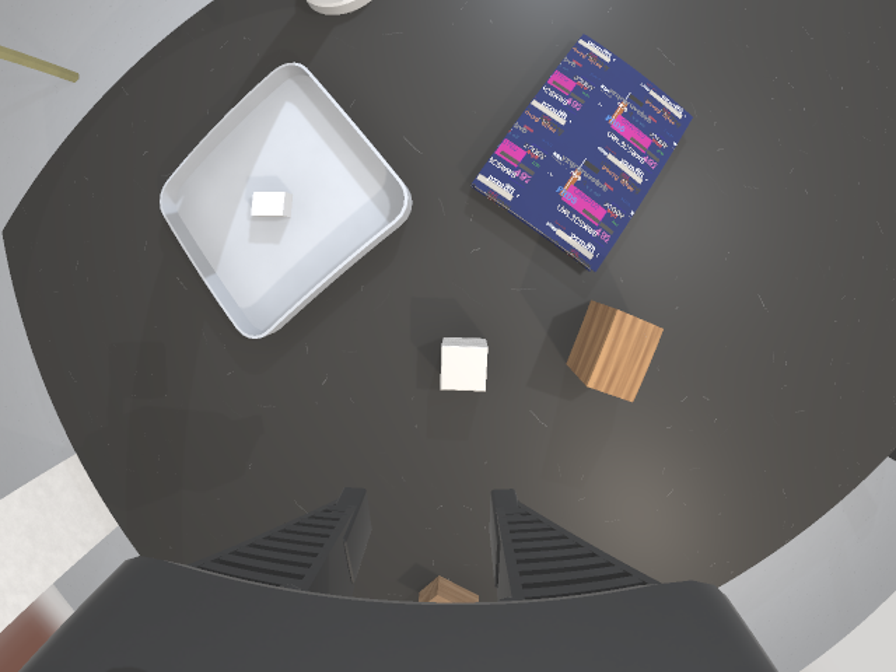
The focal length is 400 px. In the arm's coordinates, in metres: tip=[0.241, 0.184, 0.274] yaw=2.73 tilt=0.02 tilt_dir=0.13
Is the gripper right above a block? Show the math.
Block: pixel (464, 364)
Spot straight below the gripper: (454, 335)
Gap right in the image ≈ 0.009 m
Gap up in the image ≈ -0.019 m
Image right, in the arm's axes = (cos(yaw), sin(yaw)) = (cos(2.73), sin(2.73)) = (-0.916, 0.400)
Image up, in the arm's axes = (-sin(yaw), cos(yaw)) = (-0.400, -0.916)
Move = gap right × image right + gap up × image up = 0.009 × (-0.916, 0.400) + (-0.019) × (-0.400, -0.916) = (-0.001, 0.021) m
Target = tip + move = (0.241, 0.184) + (-0.001, 0.021) = (0.240, 0.205) m
Distance to move = √((-0.001)² + 0.021²) = 0.021 m
Lined up (within 0.02 m)? 0.021 ≥ 0.02, so no
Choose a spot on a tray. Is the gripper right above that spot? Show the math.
Tray: pixel (298, 163)
Spot straight below the gripper: (454, 335)
Gap right in the image ≈ -0.149 m
Gap up in the image ≈ 0.176 m
Image right, in the arm's axes = (cos(yaw), sin(yaw)) = (cos(2.73), sin(2.73)) = (-0.916, 0.400)
Image up, in the arm's axes = (-sin(yaw), cos(yaw)) = (-0.400, -0.916)
Move = gap right × image right + gap up × image up = -0.149 × (-0.916, 0.400) + 0.176 × (-0.400, -0.916) = (0.066, -0.221) m
Target = tip + move = (0.241, 0.184) + (0.066, -0.221) = (0.307, -0.037) m
Distance to move = √(0.066² + (-0.221)²) = 0.231 m
Lined up (within 0.02 m)? 0.231 ≥ 0.02, so no
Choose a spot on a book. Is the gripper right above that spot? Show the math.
Book: pixel (584, 153)
Spot straight below the gripper: (454, 335)
Gap right in the image ≈ 0.123 m
Gap up in the image ≈ 0.170 m
Image right, in the arm's axes = (cos(yaw), sin(yaw)) = (cos(2.73), sin(2.73)) = (-0.916, 0.400)
Image up, in the arm's axes = (-sin(yaw), cos(yaw)) = (-0.400, -0.916)
Move = gap right × image right + gap up × image up = 0.123 × (-0.916, 0.400) + 0.170 × (-0.400, -0.916) = (-0.181, -0.107) m
Target = tip + move = (0.241, 0.184) + (-0.181, -0.107) = (0.060, 0.077) m
Distance to move = √((-0.181)² + (-0.107)²) = 0.210 m
Lined up (within 0.02 m)? 0.210 ≥ 0.02, so no
